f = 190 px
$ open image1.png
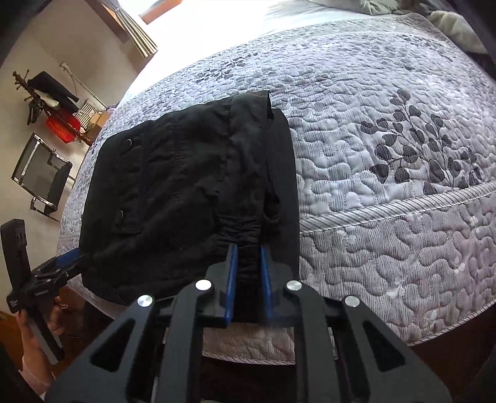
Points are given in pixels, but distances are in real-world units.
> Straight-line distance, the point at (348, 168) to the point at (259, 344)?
Approximately 208 mm
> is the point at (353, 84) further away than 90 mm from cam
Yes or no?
Yes
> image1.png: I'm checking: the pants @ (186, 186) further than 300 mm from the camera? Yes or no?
No
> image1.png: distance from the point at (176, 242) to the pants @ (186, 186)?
Approximately 46 mm
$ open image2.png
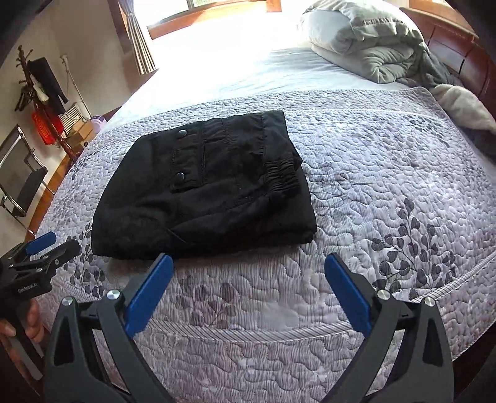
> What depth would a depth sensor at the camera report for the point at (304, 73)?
Approximately 658 mm
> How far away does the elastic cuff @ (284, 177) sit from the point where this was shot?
Approximately 213 mm
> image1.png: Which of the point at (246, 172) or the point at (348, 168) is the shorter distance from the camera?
The point at (246, 172)
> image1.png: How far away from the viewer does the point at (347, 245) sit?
Approximately 160 mm
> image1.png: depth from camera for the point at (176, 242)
Approximately 144 mm
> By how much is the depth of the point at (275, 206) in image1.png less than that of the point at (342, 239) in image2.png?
82 mm
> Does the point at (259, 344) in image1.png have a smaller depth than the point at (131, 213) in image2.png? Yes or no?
Yes
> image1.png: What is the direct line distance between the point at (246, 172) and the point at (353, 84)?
Approximately 237 mm
